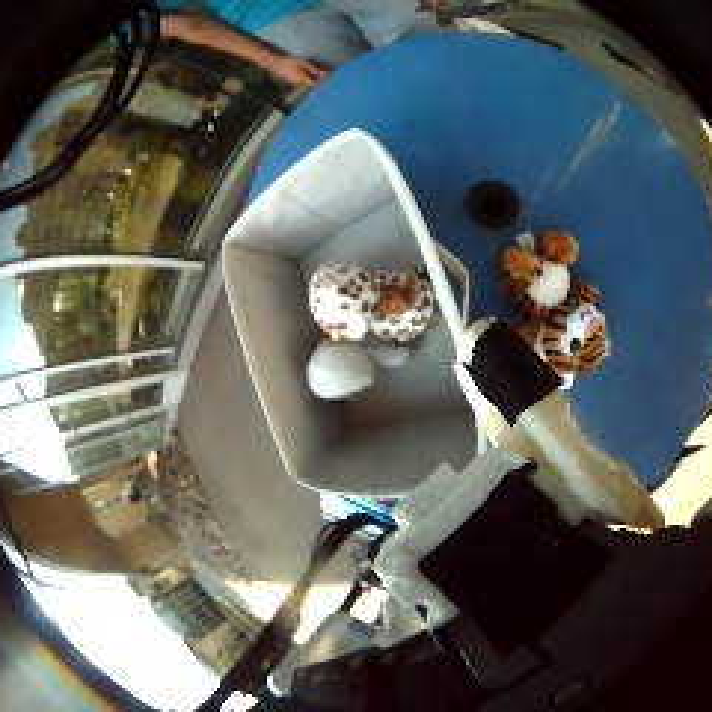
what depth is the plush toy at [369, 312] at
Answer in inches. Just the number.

9.4

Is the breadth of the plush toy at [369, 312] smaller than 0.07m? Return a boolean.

False

